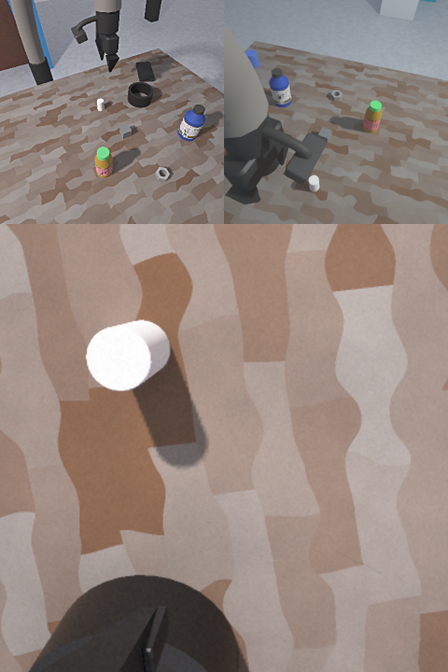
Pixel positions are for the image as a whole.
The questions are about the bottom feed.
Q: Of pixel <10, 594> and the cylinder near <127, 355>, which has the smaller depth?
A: The cylinder near <127, 355>.
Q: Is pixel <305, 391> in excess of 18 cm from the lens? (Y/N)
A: Y.
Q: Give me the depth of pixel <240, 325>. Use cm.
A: 24.5 cm.
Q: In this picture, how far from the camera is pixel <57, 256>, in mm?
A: 243 mm.
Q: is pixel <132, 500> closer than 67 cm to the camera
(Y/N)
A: Y.
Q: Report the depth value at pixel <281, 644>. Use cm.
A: 28.7 cm.
